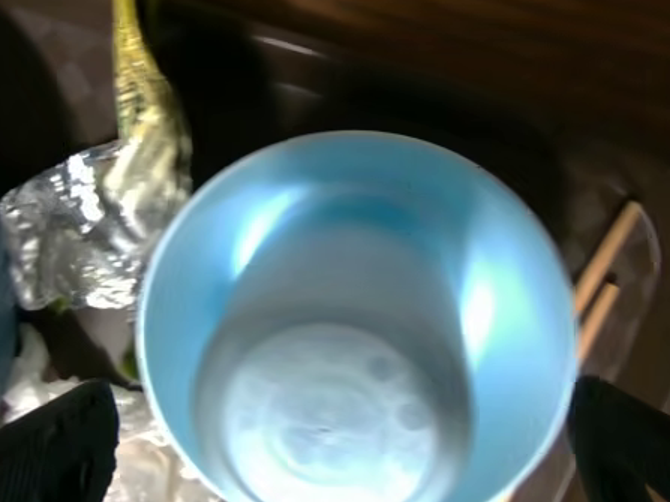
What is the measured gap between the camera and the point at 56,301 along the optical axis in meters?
0.188

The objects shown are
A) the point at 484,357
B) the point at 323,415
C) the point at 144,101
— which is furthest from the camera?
the point at 484,357

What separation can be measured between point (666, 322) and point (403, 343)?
5.11 inches

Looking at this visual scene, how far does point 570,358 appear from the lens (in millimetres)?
128

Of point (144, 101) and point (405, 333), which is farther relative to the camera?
point (144, 101)

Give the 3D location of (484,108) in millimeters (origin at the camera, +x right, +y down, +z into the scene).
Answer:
(50, -48, 162)

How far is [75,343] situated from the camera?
0.629ft

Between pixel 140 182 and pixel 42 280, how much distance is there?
8.6 cm

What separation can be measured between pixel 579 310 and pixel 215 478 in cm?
13.2

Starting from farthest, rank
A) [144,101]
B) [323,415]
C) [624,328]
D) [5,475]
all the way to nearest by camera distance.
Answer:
[624,328] → [144,101] → [323,415] → [5,475]

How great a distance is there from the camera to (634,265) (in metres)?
0.167

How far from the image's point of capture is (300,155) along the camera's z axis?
12.3cm

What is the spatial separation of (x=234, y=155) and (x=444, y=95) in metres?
0.075

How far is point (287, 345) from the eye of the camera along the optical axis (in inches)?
3.65

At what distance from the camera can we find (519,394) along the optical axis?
0.458 ft

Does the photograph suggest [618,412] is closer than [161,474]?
Yes

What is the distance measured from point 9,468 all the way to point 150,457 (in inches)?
4.85

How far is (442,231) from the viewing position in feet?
0.423

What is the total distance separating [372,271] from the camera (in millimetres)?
105

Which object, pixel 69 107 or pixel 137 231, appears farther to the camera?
pixel 69 107

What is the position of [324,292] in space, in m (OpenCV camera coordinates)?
(-0.002, 0.008, 0.099)

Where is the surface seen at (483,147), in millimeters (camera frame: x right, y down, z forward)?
(50, -35, 165)

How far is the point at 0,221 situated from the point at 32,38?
6.6cm
